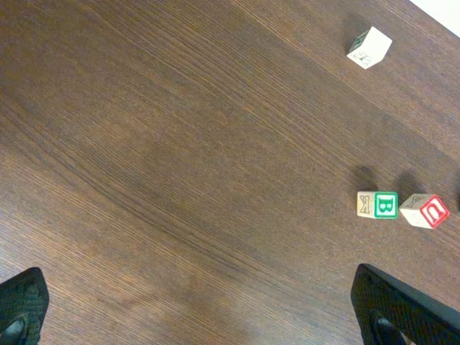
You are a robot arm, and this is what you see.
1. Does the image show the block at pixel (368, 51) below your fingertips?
No
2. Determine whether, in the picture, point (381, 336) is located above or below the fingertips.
Below
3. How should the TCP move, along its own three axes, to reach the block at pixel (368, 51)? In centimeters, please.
Right by 19.4 centimeters, up by 4.2 centimeters and forward by 31.5 centimeters
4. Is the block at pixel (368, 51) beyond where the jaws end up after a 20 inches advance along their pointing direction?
No
